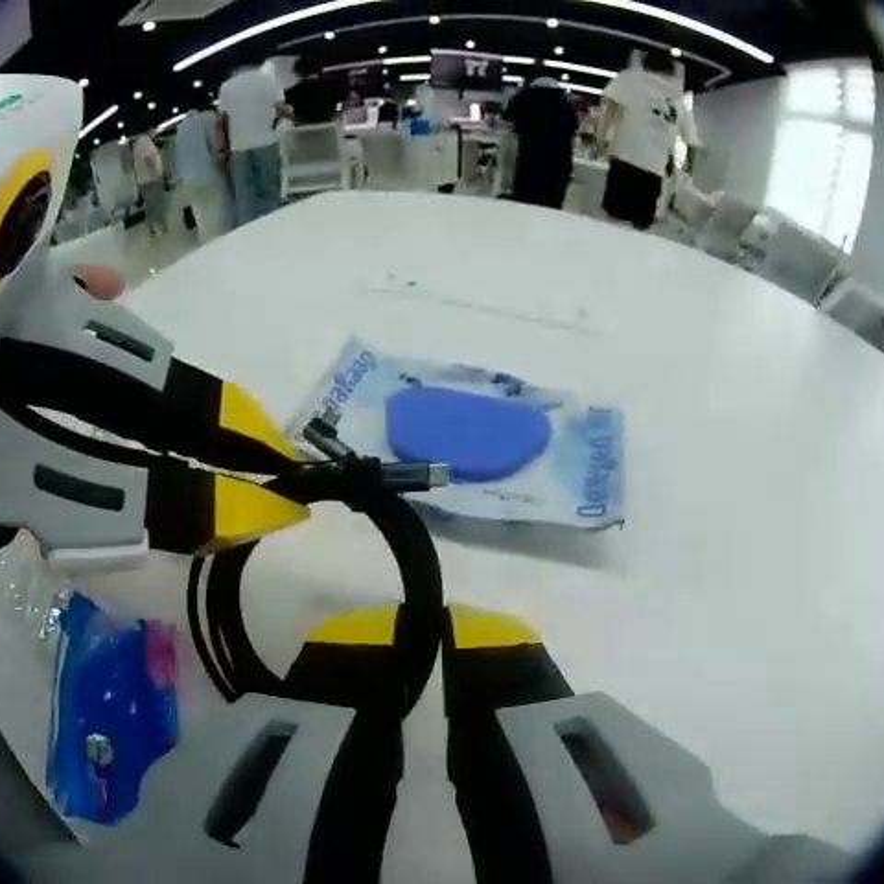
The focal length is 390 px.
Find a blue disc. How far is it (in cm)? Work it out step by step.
Location: (488, 437)
Edge pixels: (387, 422), (541, 450)
Size in pixels = sqrt((541 - 387)^2 + (450 - 422)^2) = 157 px
Actual size: about 9.9 cm
Depth = focal length * actual size / size in pixels = 390 * 9.9 / 157 = 24.6 cm
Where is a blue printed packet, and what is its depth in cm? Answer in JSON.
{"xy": [569, 487], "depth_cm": 20.5}
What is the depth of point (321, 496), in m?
0.146
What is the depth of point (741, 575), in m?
0.174
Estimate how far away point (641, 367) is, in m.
0.323
